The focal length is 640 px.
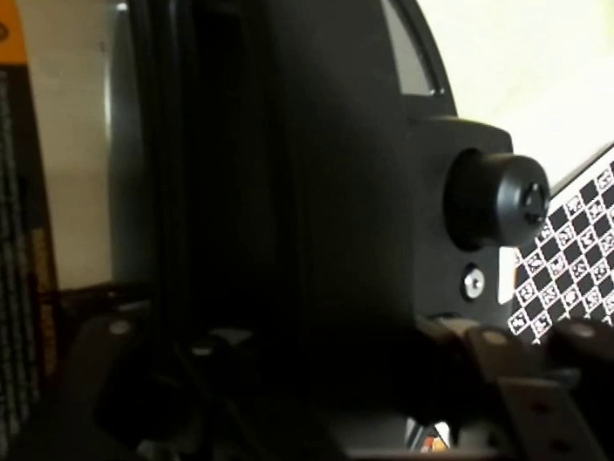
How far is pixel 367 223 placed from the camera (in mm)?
134

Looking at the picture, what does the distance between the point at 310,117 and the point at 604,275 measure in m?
0.637

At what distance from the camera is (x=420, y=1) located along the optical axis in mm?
545

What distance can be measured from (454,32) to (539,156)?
0.148 meters

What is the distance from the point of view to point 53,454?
89mm

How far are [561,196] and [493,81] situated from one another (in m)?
0.134

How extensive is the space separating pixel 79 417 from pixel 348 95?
80 millimetres

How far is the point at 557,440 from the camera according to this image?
0.094m

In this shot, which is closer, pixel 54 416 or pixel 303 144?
pixel 54 416

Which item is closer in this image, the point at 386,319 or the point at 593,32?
the point at 386,319

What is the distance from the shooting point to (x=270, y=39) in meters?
0.127

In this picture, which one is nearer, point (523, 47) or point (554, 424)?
point (554, 424)

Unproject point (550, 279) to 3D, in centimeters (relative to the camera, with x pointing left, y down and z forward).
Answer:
(-23.7, 4.9, 66.2)

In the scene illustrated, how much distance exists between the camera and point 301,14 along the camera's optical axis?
0.129 metres

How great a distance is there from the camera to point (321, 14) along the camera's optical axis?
0.431 ft

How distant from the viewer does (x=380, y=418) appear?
0.453 ft

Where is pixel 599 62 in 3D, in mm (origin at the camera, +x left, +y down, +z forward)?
(-262, -152, 623)
